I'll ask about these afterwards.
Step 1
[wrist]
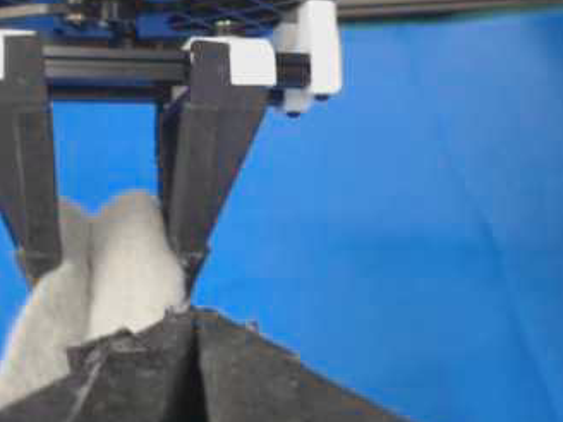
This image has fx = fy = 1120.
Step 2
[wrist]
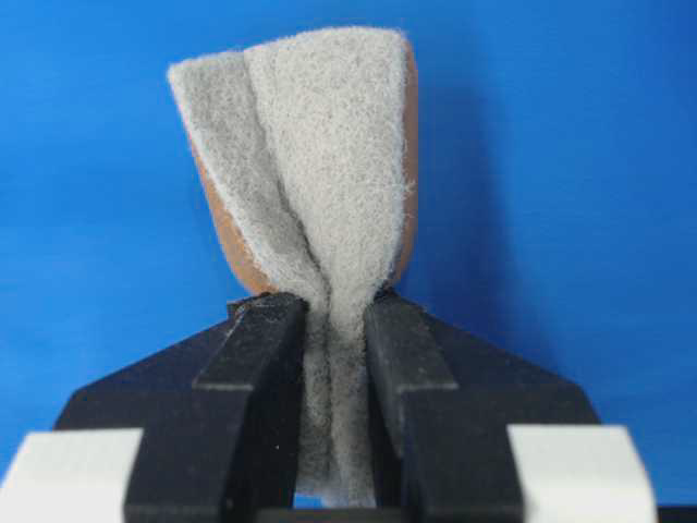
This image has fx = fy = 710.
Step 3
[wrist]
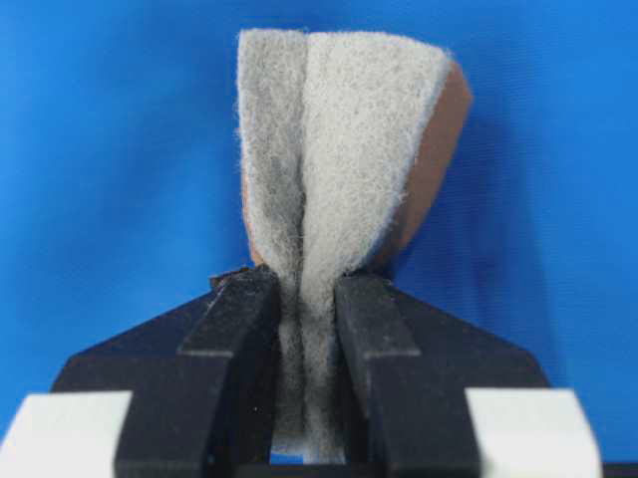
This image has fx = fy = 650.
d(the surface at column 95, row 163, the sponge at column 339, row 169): 8 cm
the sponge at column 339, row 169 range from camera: 15 cm
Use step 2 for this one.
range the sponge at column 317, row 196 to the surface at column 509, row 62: 7 cm
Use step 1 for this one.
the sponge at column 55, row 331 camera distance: 32 cm
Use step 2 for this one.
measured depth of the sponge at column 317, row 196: 15 cm
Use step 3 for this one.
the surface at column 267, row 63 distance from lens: 15 cm
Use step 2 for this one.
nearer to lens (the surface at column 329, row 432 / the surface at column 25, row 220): The surface at column 329, row 432
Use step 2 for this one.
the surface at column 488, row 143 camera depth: 18 cm
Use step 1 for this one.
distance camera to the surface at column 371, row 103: 71 cm
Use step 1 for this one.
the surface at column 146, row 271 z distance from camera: 34 cm
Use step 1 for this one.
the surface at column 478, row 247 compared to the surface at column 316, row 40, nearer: The surface at column 316, row 40
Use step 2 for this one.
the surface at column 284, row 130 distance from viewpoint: 15 cm
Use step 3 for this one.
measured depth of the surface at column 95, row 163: 19 cm
